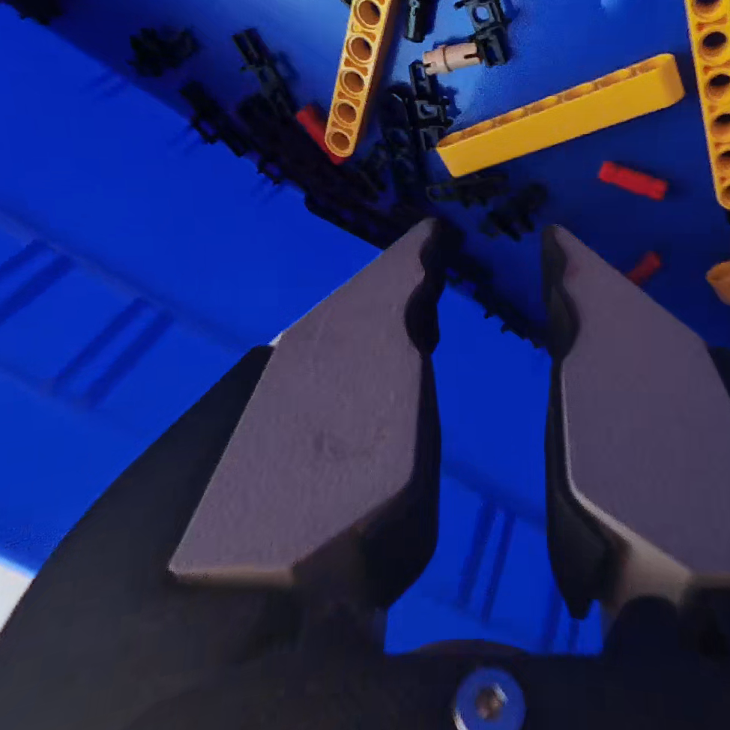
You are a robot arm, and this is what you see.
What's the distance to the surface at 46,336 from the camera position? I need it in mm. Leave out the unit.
137

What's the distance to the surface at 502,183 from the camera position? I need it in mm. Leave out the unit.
139

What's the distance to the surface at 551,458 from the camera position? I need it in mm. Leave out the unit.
76

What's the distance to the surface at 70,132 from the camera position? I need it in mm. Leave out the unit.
155

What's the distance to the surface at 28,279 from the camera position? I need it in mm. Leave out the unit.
140

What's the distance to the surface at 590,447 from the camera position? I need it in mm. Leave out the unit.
75

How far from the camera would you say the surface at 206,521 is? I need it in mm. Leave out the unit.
77

